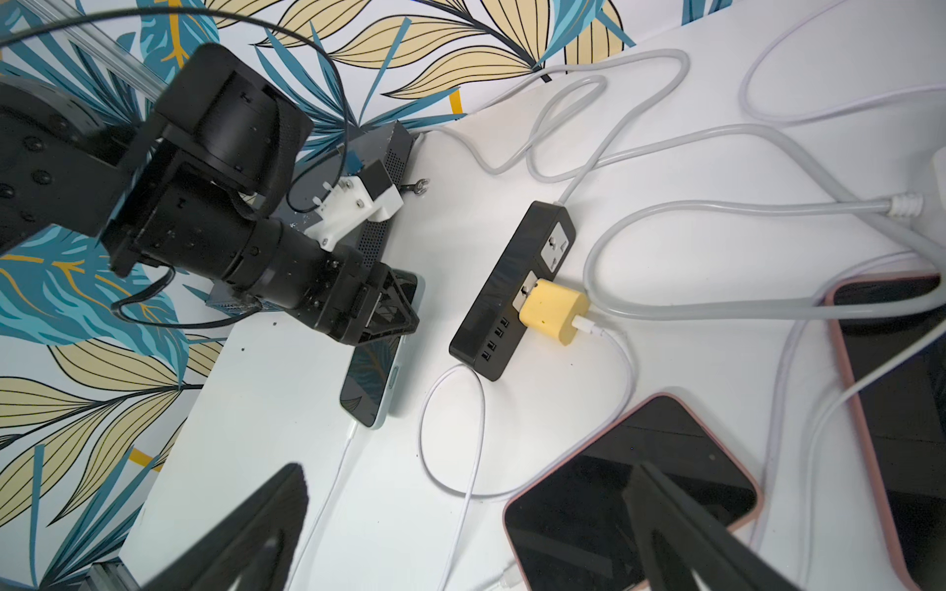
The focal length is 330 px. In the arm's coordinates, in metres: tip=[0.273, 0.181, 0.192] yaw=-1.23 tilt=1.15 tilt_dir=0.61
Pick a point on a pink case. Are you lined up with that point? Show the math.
Pink case: pixel (750, 515)
Where the gripper would land if it went straight down: (601, 516)
Error right in the picture ~ 0.079 m
Error up in the picture ~ -0.002 m
Picture right, in the arm's axes = (cos(yaw), sin(yaw)) = (cos(-1.23), sin(-1.23)) = (0.334, -0.942)
Picture up, in the arm's axes = (-sin(yaw), cos(yaw)) = (0.942, 0.334)
Move = error right * picture right + error up * picture up = 0.079 * (0.334, -0.942) + (-0.002) * (0.942, 0.334) = (0.025, -0.075) m
Target = tip + move = (0.273, 0.181) + (0.025, -0.075) = (0.298, 0.106) m
Distance to move = sqrt(0.025**2 + (-0.075)**2) = 0.079 m
Lined up (within 0.02 m)? 0.079 >= 0.02, so no
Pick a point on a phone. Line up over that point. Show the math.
Phone: pixel (569, 532)
Where the gripper would land if it went straight down: (601, 516)
Error right in the picture ~ -0.021 m
Error up in the picture ~ -0.008 m
Picture right, in the arm's axes = (cos(yaw), sin(yaw)) = (cos(-1.23), sin(-1.23)) = (0.334, -0.942)
Picture up, in the arm's axes = (-sin(yaw), cos(yaw)) = (0.942, 0.334)
Move = error right * picture right + error up * picture up = -0.021 * (0.334, -0.942) + (-0.008) * (0.942, 0.334) = (-0.015, 0.017) m
Target = tip + move = (0.273, 0.181) + (-0.015, 0.017) = (0.258, 0.198) m
Distance to move = sqrt((-0.015)**2 + 0.017**2) = 0.023 m
Lined up already (within 0.02 m)? 0.023 >= 0.02, so no
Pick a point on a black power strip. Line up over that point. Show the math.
Black power strip: pixel (488, 337)
Where the gripper would land if it went straight down: (601, 516)
Error right in the picture ~ -0.057 m
Error up in the picture ~ 0.117 m
Picture right, in the arm's axes = (cos(yaw), sin(yaw)) = (cos(-1.23), sin(-1.23)) = (0.334, -0.942)
Picture up, in the arm's axes = (-sin(yaw), cos(yaw)) = (0.942, 0.334)
Move = error right * picture right + error up * picture up = -0.057 * (0.334, -0.942) + 0.117 * (0.942, 0.334) = (0.091, 0.093) m
Target = tip + move = (0.273, 0.181) + (0.091, 0.093) = (0.364, 0.274) m
Distance to move = sqrt(0.091**2 + 0.093**2) = 0.130 m
Lined up already (within 0.02 m)? 0.130 >= 0.02, so no
